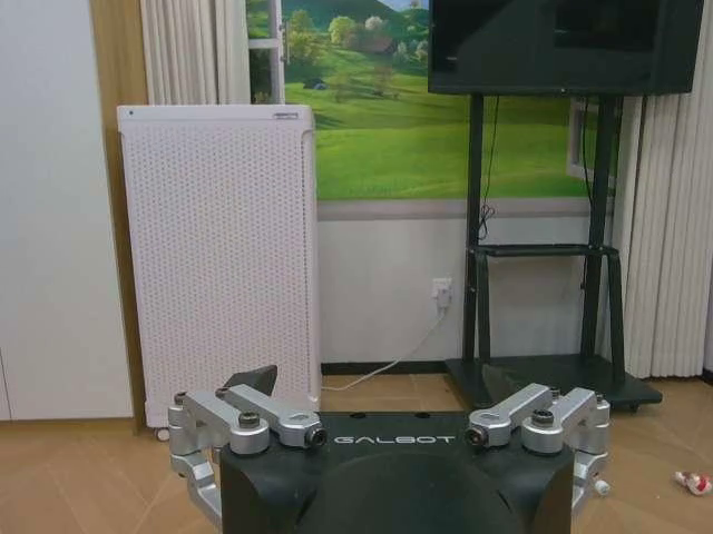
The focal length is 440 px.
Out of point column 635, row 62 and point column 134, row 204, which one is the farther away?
point column 635, row 62

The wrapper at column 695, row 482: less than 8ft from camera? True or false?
true

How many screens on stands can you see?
I can see one screen on a stand.

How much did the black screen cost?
I can't tell what the screen cost just from looking at it.

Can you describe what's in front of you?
I see a room with a white perforated panel-like unit, a black screen on a wheeled stand, pale curtains and a green landscape picture, with my own grey and black gripper parts at the bottom.

